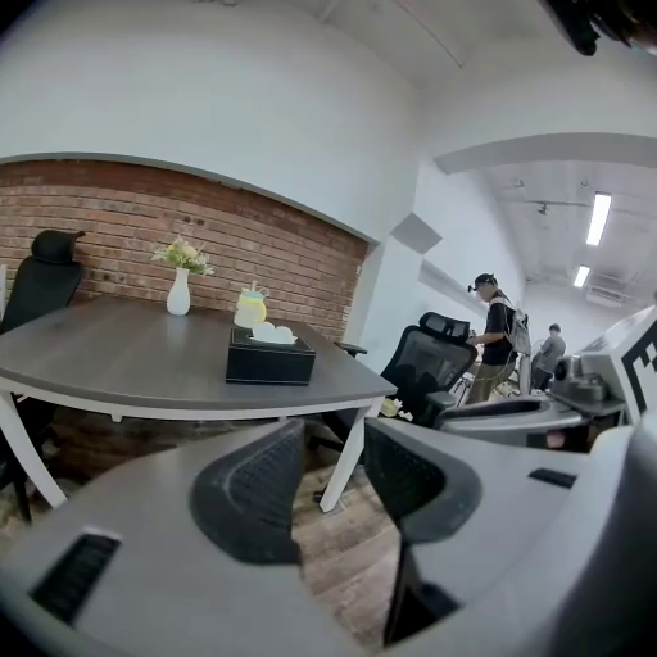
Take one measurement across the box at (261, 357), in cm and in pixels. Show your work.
Actual span ≈ 19.8 cm
Edges: (229, 354), (313, 363)
Span in the image = √((313 − 229)² + (363 − 354)²) = 84 px
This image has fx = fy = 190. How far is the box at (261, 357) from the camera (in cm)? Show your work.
Depth = focal length × actual span ÷ span in the image = 190 × 19.8 ÷ 84 = 44.8 cm
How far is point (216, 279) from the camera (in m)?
0.911
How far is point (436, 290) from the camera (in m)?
2.109
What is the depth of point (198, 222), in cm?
77.9
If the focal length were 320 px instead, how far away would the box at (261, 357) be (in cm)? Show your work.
Depth = focal length × actual span ÷ span in the image = 320 × 19.8 ÷ 84 = 75.4 cm
